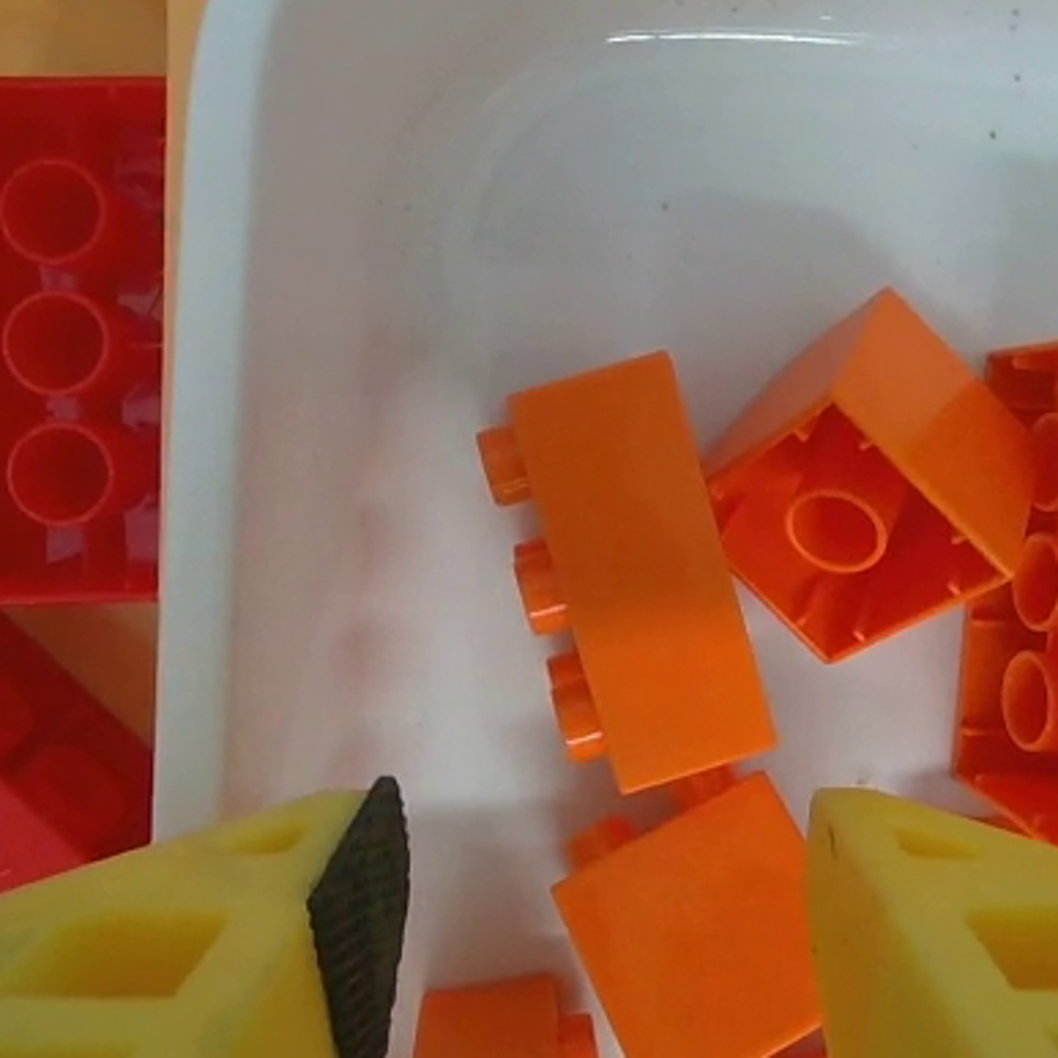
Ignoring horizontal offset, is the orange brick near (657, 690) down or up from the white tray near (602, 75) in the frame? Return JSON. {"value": "down"}
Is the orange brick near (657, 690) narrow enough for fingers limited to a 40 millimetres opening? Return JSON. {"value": true}
